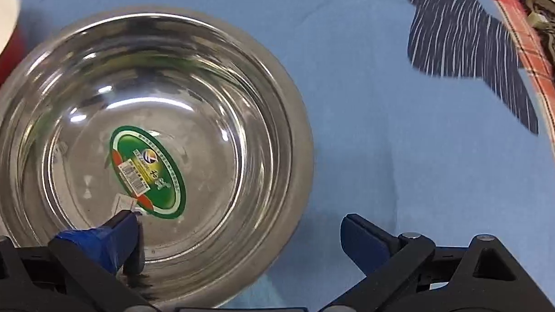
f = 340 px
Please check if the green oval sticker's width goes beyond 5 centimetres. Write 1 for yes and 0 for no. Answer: 0
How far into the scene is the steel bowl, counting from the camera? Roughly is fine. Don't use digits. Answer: sixteen centimetres
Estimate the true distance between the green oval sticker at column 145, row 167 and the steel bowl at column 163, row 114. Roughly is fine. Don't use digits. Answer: three centimetres
